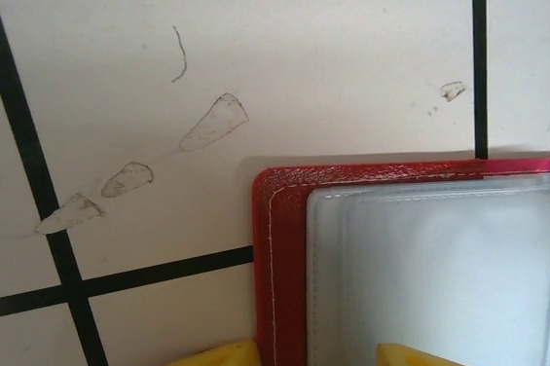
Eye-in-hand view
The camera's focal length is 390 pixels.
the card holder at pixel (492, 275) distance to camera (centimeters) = 10.4
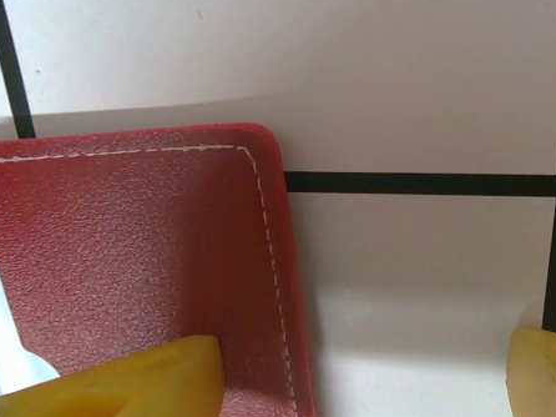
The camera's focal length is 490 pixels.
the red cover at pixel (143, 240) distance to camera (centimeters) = 9.3
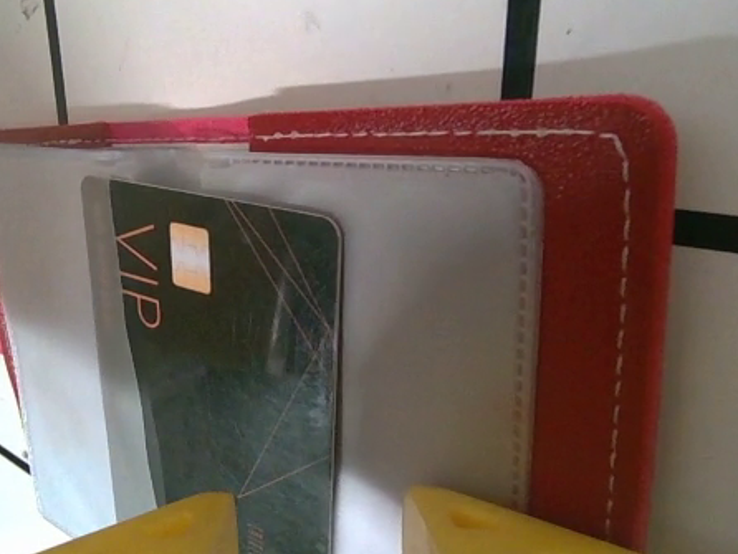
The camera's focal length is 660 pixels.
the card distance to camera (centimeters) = 10.3
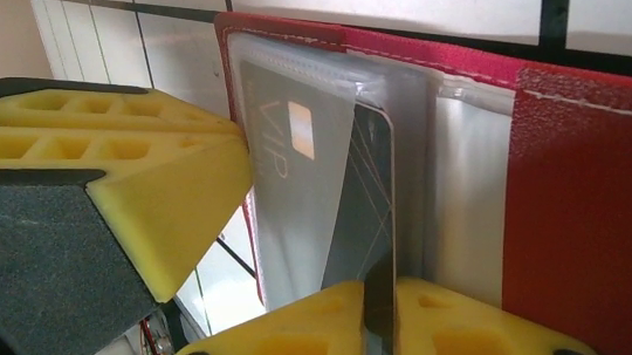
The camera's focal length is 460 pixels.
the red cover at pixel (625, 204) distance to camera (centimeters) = 5.4
